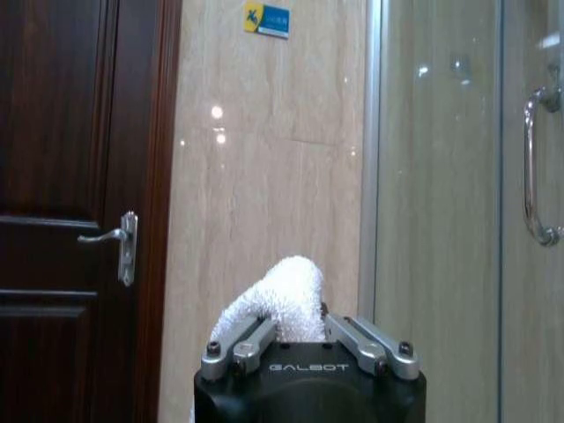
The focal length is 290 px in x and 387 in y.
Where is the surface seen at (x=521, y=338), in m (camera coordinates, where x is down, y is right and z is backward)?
(0.128, 0.329, -0.388)

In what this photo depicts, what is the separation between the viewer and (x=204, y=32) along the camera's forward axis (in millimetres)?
735

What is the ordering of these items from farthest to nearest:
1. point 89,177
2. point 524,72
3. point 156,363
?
point 89,177 → point 156,363 → point 524,72

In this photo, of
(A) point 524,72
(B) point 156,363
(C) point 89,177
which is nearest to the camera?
(A) point 524,72

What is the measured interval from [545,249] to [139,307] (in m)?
0.760

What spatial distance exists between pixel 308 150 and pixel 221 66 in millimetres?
283

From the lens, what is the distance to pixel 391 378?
123mm

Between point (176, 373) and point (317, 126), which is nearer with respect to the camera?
point (176, 373)

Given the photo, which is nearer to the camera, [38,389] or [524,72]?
[524,72]

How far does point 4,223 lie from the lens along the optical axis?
28.15 inches

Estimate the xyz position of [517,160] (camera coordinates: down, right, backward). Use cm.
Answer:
(-6.1, 34.2, -41.0)

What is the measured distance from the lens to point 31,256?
72.7cm

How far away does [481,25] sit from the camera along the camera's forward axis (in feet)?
1.705

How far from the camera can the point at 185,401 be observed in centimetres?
69.1

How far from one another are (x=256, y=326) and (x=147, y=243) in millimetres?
593

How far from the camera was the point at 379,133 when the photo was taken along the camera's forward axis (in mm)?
785

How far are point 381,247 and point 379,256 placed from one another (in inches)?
0.74

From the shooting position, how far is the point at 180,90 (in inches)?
28.12

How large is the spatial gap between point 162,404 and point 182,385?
0.181ft

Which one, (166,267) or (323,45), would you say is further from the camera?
(323,45)

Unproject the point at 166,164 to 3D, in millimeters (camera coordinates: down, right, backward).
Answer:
(-94, -283, -683)

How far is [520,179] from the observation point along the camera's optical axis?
0.403m

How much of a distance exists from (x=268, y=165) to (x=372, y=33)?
422 mm
